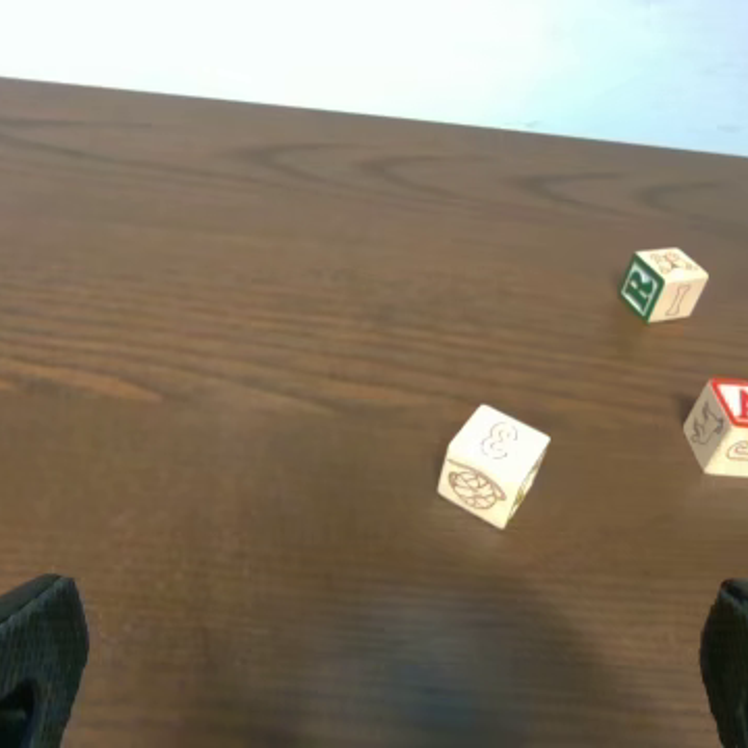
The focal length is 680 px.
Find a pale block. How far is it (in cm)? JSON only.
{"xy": [738, 424], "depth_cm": 27.8}
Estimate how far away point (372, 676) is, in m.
0.21
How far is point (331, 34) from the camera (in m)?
0.55
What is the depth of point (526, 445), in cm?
25.4
